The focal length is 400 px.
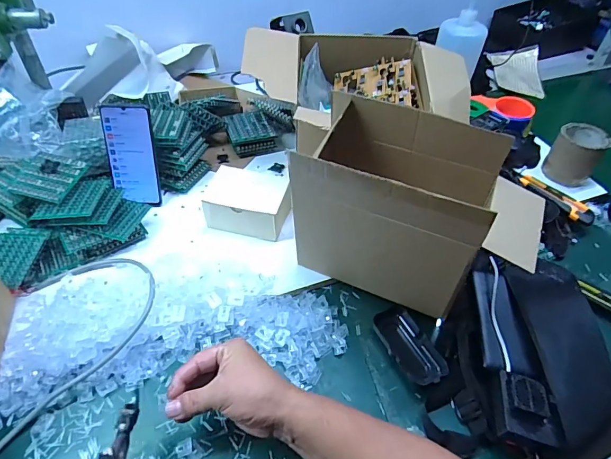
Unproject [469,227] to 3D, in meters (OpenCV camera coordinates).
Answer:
(0.163, -0.002, 0.399)

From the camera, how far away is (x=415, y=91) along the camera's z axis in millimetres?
677

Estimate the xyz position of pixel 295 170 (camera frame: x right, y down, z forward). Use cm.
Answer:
(-1.1, -6.6, 45.3)

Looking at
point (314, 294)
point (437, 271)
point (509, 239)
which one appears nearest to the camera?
point (509, 239)

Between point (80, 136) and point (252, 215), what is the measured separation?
0.318m

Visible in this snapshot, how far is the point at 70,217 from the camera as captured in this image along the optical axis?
0.575 m

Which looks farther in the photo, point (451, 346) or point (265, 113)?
point (265, 113)

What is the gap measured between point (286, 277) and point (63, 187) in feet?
1.168

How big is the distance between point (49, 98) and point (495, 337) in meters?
0.763

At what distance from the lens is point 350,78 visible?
0.716 meters

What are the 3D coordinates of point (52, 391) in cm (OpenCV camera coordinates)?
(-30.4, 19.4, 48.1)

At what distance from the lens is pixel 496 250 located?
0.424 metres

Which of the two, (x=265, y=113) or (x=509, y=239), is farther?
(x=265, y=113)

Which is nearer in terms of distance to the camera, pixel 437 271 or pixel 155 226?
pixel 437 271

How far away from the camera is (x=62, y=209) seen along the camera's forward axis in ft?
1.879

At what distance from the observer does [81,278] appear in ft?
1.888

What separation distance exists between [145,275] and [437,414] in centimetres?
42.5

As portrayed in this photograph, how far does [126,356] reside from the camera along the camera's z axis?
1.651 feet

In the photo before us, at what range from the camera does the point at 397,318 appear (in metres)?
0.553

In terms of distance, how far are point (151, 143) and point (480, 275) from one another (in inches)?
21.39

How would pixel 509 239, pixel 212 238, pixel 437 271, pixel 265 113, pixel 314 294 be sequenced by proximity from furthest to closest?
pixel 265 113 > pixel 212 238 > pixel 314 294 > pixel 437 271 > pixel 509 239

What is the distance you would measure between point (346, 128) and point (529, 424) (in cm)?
41.1

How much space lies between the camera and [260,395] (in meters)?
0.401
